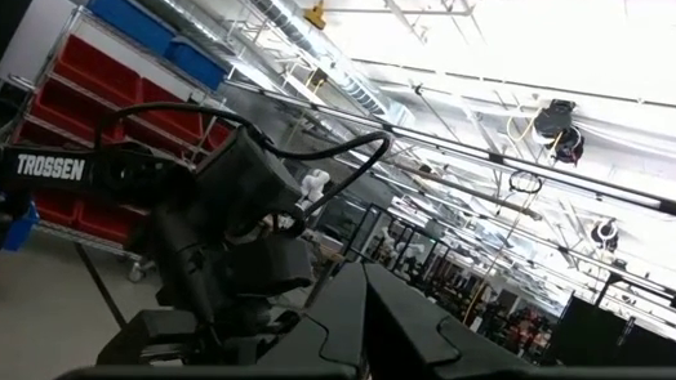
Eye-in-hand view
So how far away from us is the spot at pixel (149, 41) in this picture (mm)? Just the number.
3109
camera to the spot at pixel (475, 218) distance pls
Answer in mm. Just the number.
5216
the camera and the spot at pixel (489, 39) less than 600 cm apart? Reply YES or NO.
YES
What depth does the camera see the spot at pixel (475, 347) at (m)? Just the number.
0.063
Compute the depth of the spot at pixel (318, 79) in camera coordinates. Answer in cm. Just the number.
528.2
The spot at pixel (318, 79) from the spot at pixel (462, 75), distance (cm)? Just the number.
188.4
